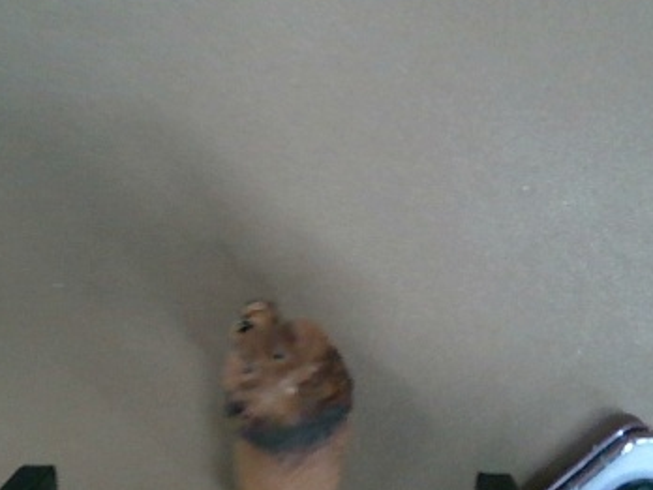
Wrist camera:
Operator: Depth reading at the surface at 496,336, in millimetres? Roughly is fine.
Robot: around 246 mm
Operator: please estimate depth for the surface at 175,25
(in millimetres) Roughly is fine.
Robot: around 232 mm
Operator: What's the depth of the surface at 323,196 in this frame, in millimetres? Roughly is fine.
Robot: around 240 mm
Operator: Compute the depth of the surface at 2,17 in camera coordinates. (in millimetres) Roughly is fine.
Robot: around 232 mm
